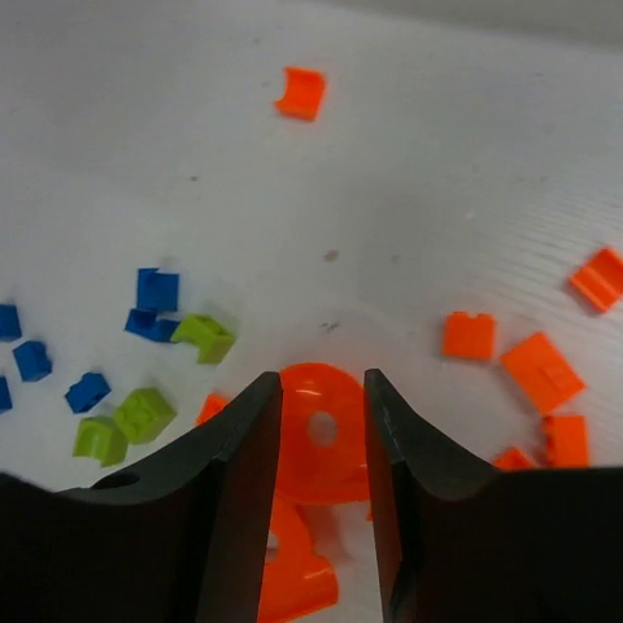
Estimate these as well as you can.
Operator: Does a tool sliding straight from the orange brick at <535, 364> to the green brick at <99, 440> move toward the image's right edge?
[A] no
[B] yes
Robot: [A]
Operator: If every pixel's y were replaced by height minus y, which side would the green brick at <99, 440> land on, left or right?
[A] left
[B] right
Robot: [A]
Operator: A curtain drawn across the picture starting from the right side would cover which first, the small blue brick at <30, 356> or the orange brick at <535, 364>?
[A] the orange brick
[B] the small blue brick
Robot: [A]
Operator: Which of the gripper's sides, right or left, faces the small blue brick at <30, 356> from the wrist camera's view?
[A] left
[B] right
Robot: [A]
